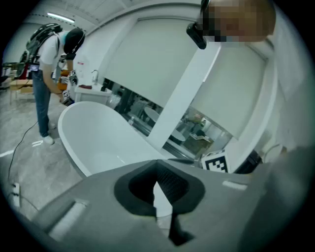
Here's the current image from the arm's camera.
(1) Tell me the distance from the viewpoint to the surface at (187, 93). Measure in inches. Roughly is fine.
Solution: Around 26 in.
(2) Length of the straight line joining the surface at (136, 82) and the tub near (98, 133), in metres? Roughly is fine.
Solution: Roughly 0.82 m in a straight line.
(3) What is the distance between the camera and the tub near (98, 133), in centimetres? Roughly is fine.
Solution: That's 74 cm.
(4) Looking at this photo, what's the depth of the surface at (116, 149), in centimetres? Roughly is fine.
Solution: About 84 cm from the camera.
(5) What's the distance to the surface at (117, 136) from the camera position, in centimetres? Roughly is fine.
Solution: Roughly 82 cm from the viewpoint.
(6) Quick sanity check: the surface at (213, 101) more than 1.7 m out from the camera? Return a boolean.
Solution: False
